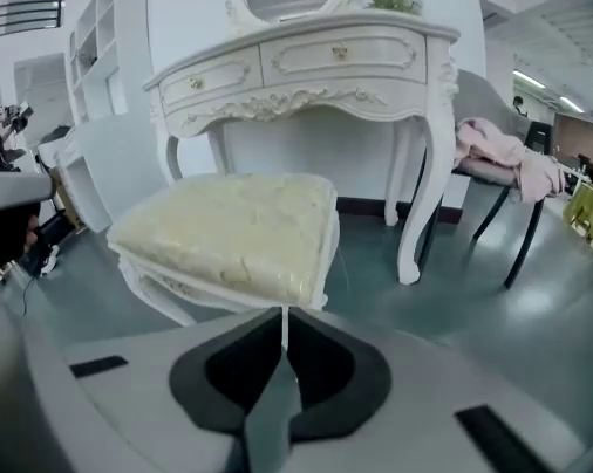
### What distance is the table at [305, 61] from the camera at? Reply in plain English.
In camera coordinates, the table at [305, 61] has a depth of 303 mm.

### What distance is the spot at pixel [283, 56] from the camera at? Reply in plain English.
In camera coordinates, the spot at pixel [283, 56] has a depth of 305 mm.

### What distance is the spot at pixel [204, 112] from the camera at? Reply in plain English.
In camera coordinates, the spot at pixel [204, 112] has a depth of 421 mm.

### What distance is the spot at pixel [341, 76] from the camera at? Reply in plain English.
In camera coordinates, the spot at pixel [341, 76] has a depth of 304 mm.

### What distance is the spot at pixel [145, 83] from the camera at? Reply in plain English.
In camera coordinates, the spot at pixel [145, 83] has a depth of 359 mm.

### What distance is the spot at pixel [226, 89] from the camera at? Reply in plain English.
In camera coordinates, the spot at pixel [226, 89] has a depth of 378 mm.

